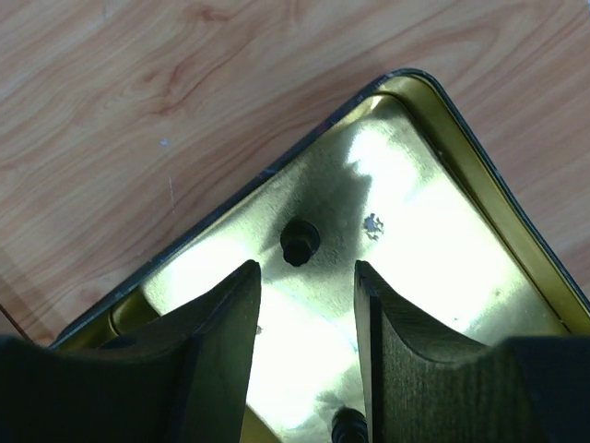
Distance from the fingertips to the gold tray at 387,180: 5.8 centimeters.
